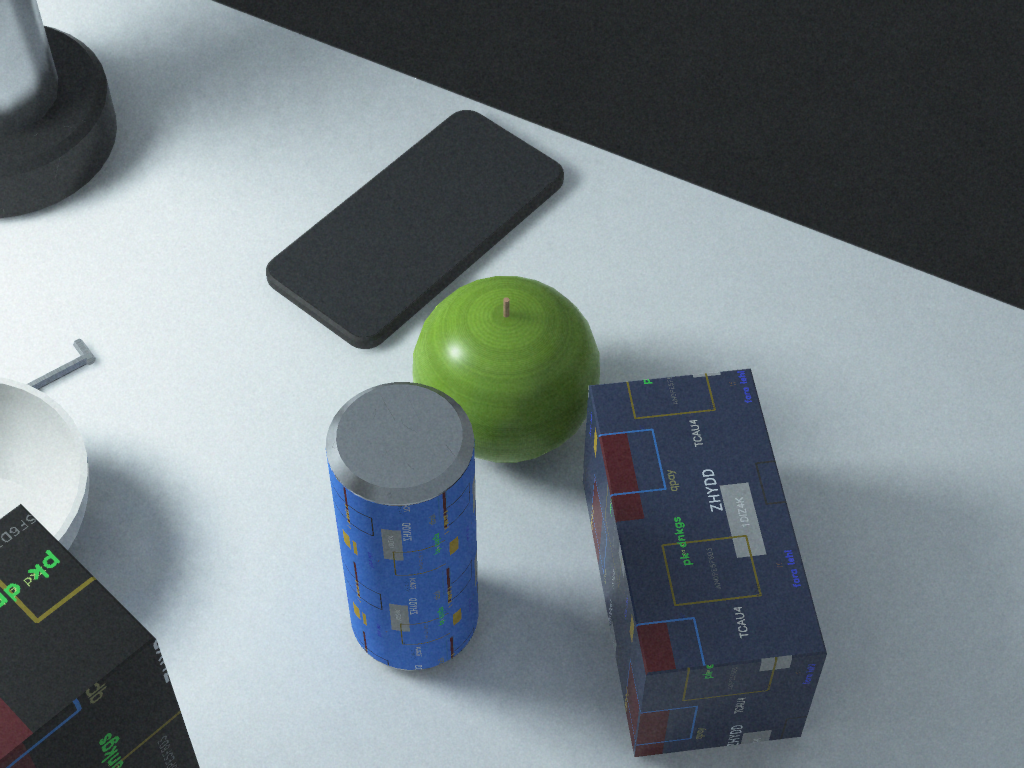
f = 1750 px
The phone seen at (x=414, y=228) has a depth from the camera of 85 centimeters.
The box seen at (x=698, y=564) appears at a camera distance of 66 centimeters.
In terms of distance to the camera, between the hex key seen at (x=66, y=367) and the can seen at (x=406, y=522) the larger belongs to the hex key.
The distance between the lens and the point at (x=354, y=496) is 61 centimeters.
